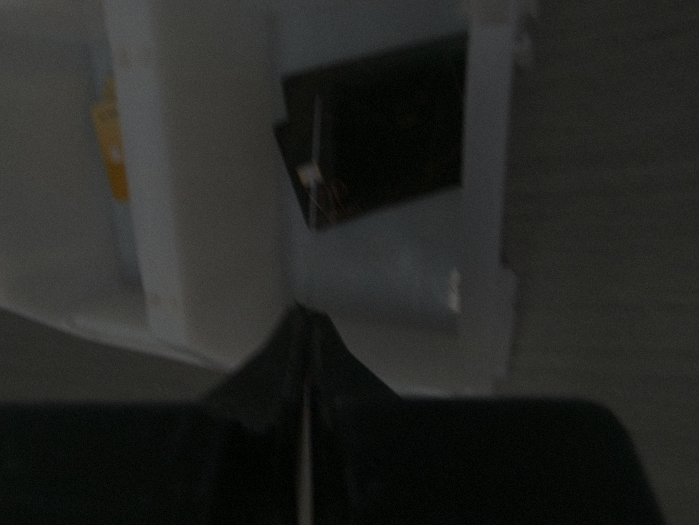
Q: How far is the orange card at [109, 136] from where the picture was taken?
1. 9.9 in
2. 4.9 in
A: 1
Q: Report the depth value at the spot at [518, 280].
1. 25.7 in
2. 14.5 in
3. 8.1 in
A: 3
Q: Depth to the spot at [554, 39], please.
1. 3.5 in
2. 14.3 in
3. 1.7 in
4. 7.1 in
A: 4
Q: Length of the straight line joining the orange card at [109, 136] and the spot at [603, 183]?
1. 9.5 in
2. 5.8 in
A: 1
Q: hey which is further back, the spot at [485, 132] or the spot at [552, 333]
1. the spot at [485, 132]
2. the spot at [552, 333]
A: 2
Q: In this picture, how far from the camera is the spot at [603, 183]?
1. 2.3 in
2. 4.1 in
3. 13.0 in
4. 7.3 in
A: 4
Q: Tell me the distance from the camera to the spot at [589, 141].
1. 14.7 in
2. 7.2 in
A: 2
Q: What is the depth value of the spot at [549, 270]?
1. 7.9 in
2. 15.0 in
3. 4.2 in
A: 1
